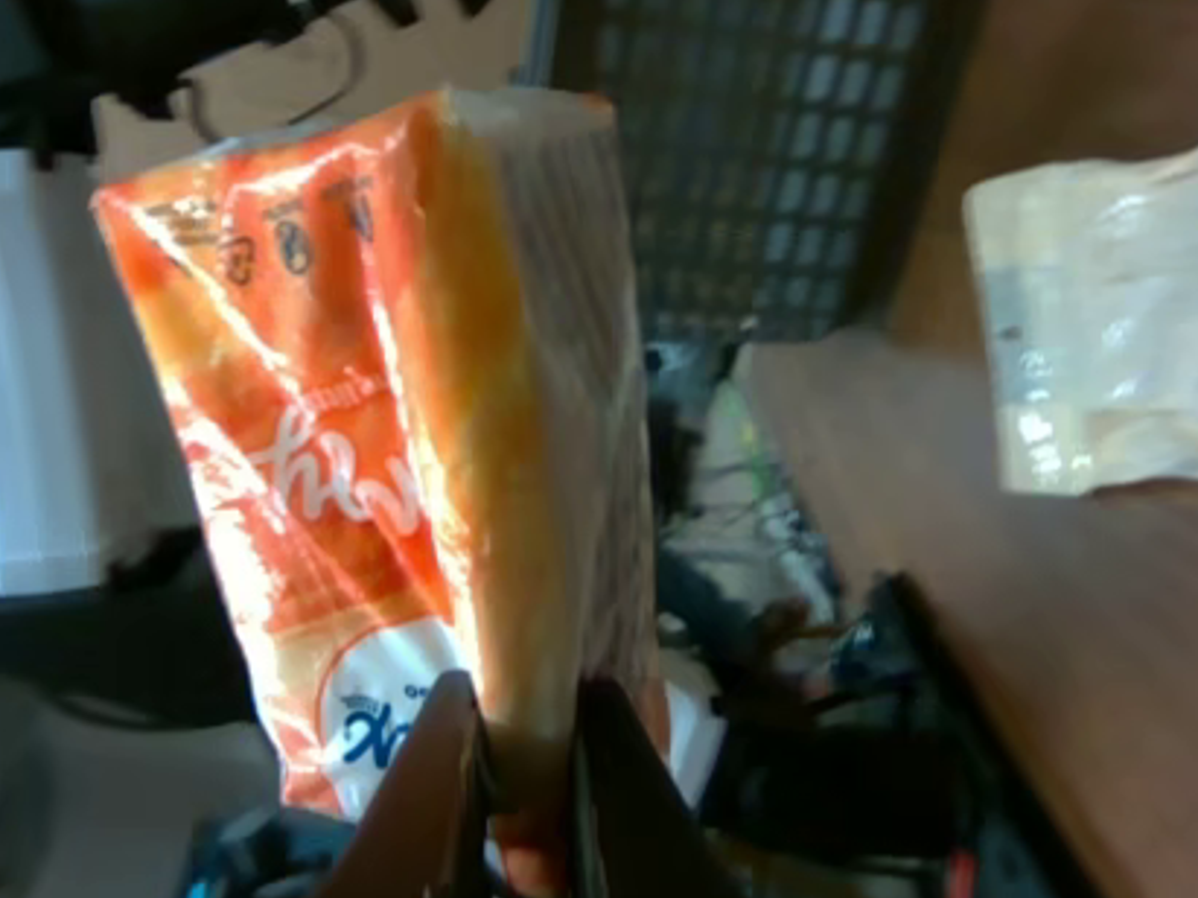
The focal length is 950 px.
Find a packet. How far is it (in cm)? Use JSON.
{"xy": [400, 421], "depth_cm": 8.9}
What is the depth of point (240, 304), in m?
0.09
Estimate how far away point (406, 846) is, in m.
0.06
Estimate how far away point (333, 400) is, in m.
0.09
